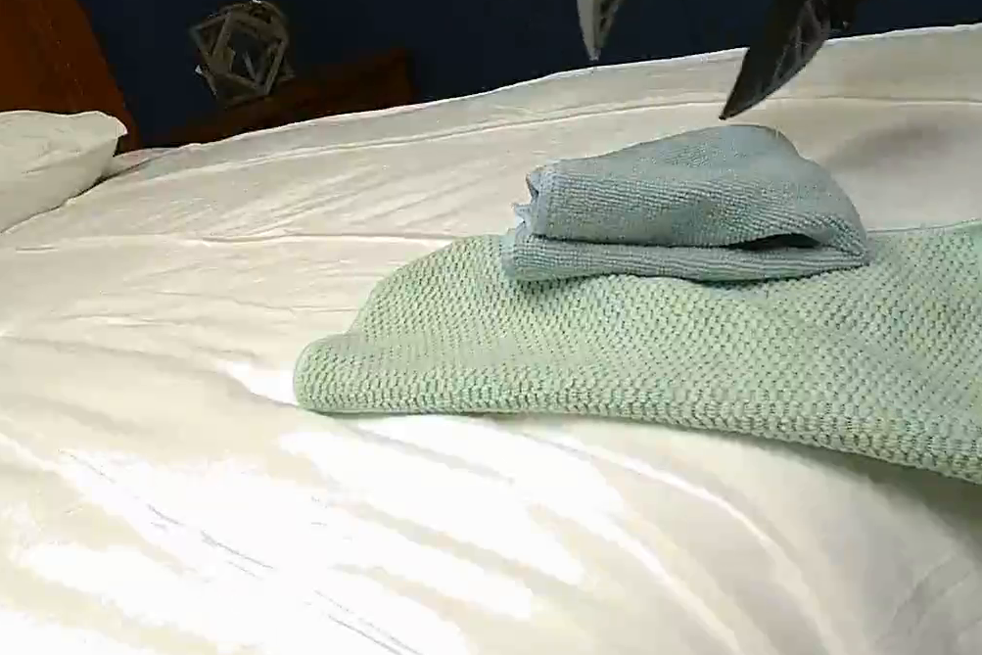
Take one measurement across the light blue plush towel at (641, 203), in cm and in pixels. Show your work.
True span ≈ 13.0 cm
Edges: (527, 203), (851, 203)
Span in the image = 851 - 527 = 324 px
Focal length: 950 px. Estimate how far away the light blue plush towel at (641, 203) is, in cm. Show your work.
Depth = focal length · true span / span in the image = 950 · 13.0 / 324 = 38.1 cm
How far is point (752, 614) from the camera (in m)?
0.272
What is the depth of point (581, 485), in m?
0.307
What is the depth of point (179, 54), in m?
2.180
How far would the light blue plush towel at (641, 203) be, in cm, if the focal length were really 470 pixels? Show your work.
Depth = focal length · true span / span in the image = 470 · 13.0 / 324 = 18.9 cm
